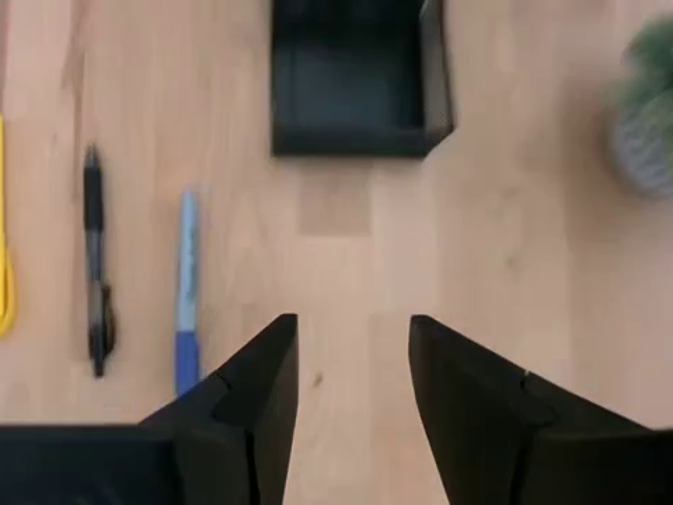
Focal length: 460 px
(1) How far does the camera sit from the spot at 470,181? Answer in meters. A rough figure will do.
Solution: Estimated at 0.32 m.
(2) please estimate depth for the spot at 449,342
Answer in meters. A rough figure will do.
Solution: Somewhere near 0.09 m.
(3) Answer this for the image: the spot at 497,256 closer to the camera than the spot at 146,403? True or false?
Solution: False.
